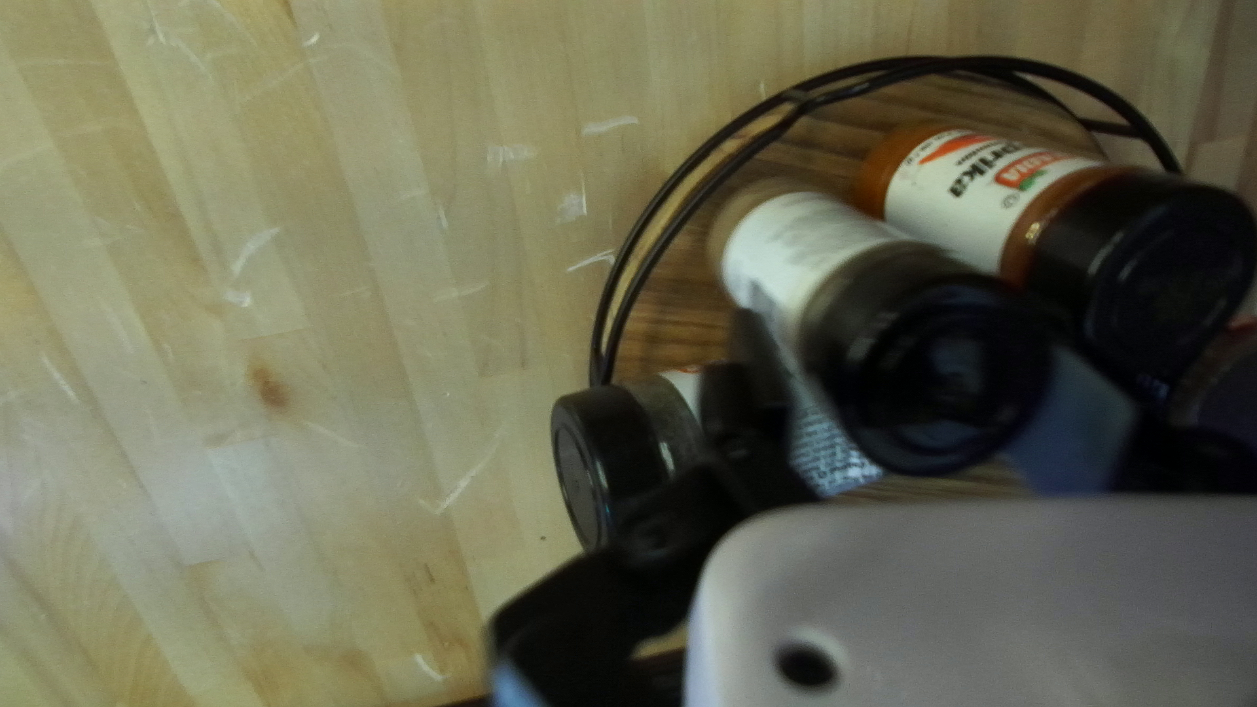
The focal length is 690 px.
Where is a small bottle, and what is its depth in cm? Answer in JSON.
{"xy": [1123, 241], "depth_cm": 14.5}
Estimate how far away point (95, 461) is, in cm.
27.1
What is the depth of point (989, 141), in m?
0.197
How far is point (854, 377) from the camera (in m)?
0.140
